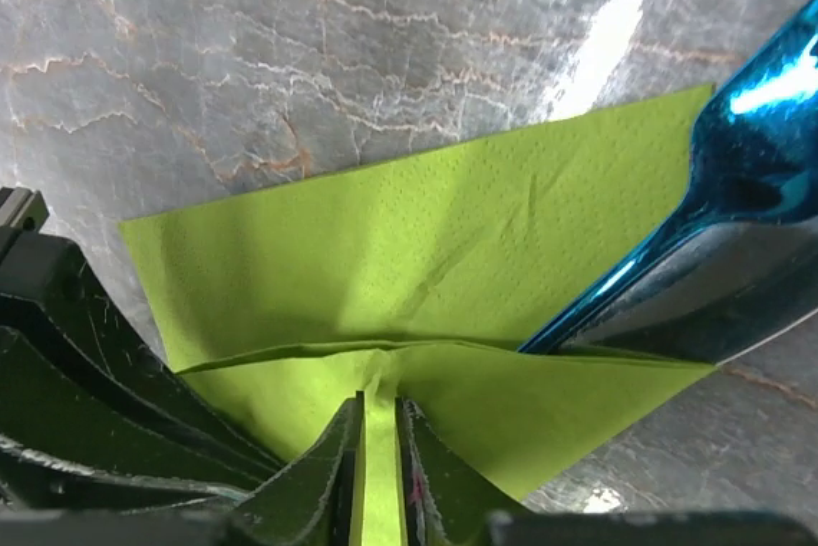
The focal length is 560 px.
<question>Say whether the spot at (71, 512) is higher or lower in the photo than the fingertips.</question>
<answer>lower</answer>
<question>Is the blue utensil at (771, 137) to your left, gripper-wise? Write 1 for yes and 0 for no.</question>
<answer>0</answer>
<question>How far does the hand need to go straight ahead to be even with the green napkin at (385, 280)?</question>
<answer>0.021 m</answer>
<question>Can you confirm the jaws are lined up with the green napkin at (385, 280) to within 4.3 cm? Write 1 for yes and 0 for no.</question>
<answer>1</answer>
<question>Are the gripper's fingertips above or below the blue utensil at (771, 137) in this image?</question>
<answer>below</answer>
